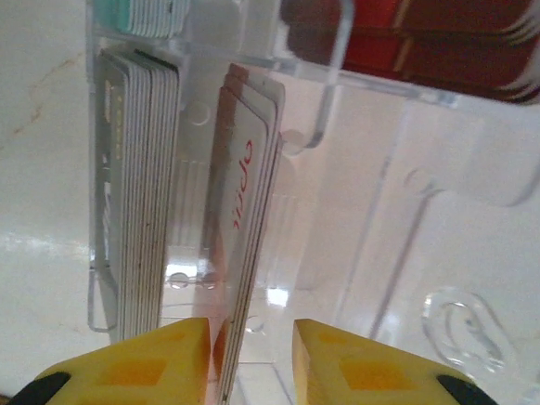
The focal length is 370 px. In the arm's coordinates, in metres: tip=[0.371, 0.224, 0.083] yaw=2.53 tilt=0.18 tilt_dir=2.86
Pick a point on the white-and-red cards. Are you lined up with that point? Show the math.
White-and-red cards: pixel (243, 196)
Where the gripper would land: (224, 221)
Error right in the image ≈ -0.002 m
Error up in the image ≈ 0.038 m
Image right, in the arm's axes = (cos(yaw), sin(yaw)) = (cos(2.53), sin(2.53)) = (-0.819, 0.574)
Image up, in the arm's axes = (-sin(yaw), cos(yaw)) = (-0.574, -0.819)
Move = error right × image right + error up × image up = -0.002 × (-0.819, 0.574) + 0.038 × (-0.574, -0.819) = (-0.020, -0.032) m
New position = tip + move = (0.371, 0.224) + (-0.020, -0.032) = (0.351, 0.192) m
Length of the move = √((-0.020)² + (-0.032)²) = 0.038 m
Lined up (within 0.02 m)? 0.038 ≥ 0.02, so no
